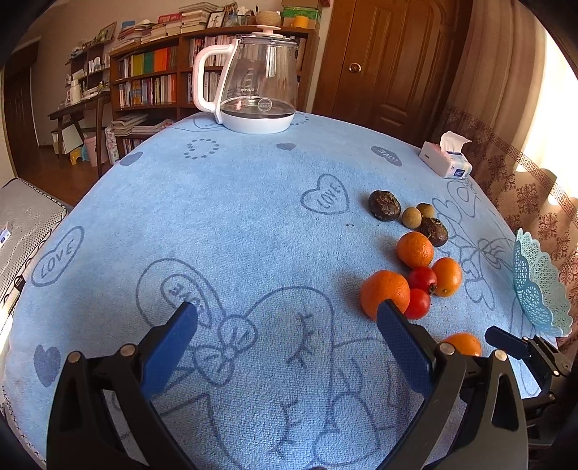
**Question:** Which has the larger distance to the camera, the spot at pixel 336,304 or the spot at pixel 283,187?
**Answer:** spot at pixel 283,187

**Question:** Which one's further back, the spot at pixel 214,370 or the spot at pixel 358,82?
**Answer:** spot at pixel 358,82

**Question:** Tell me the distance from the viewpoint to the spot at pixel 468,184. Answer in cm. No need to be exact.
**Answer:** 41

